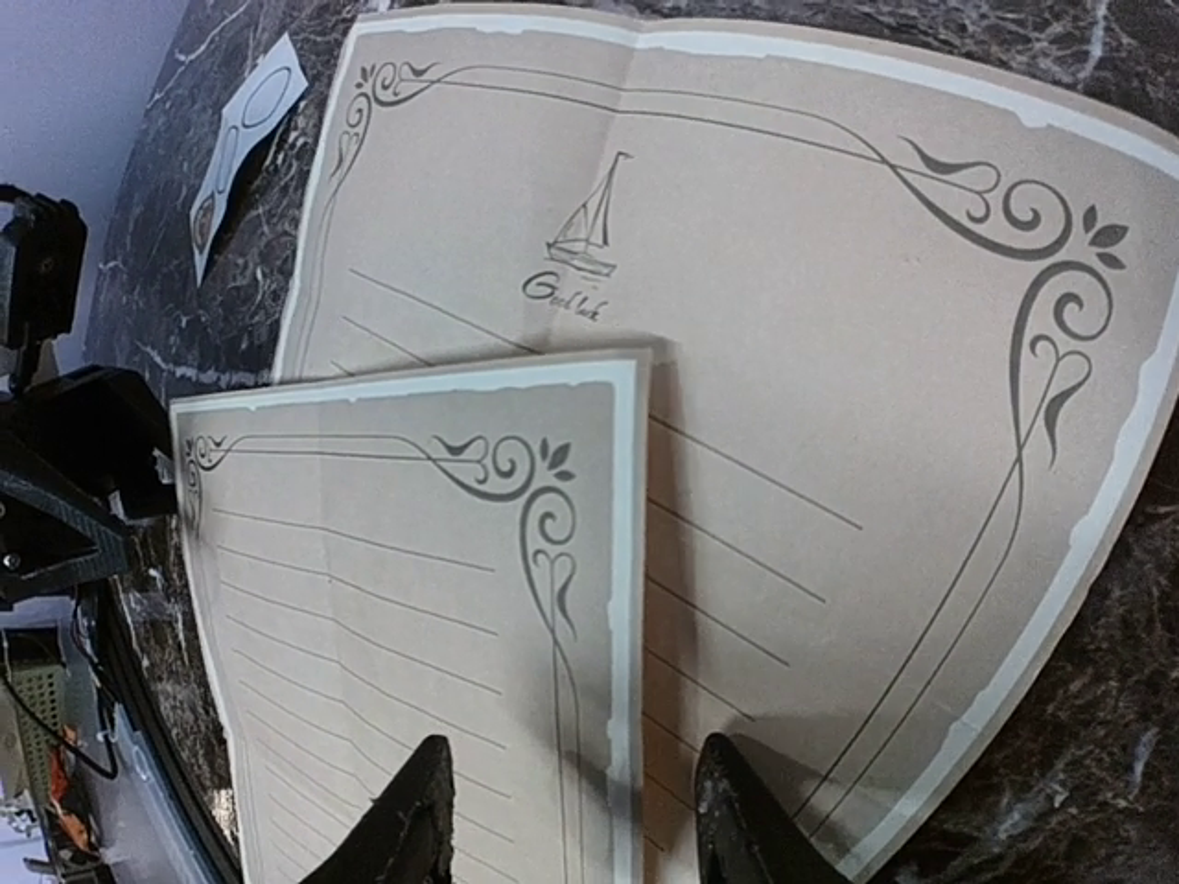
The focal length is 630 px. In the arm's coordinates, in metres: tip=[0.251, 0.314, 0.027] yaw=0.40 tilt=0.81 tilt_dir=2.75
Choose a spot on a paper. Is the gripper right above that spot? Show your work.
Paper: at (277, 83)
Spot straight below the gripper: (598, 751)
Offset right in the image ≈ -0.167 m
Offset up in the image ≈ 0.221 m
Image right, in the arm's axes = (cos(yaw), sin(yaw)) = (cos(0.40), sin(0.40)) = (0.921, 0.389)
Image up, in the arm's axes = (-sin(yaw), cos(yaw)) = (-0.389, 0.921)
Move = offset right * image right + offset up * image up = -0.167 * (0.921, 0.389) + 0.221 * (-0.389, 0.921) = (-0.240, 0.139) m
Goal = tip + move = (0.251, 0.314) + (-0.240, 0.139) = (0.011, 0.453) m
Length of the move = sqrt((-0.240)^2 + 0.139^2) = 0.277 m
Lined up (within 0.02 m)? 0.277 >= 0.02, so no
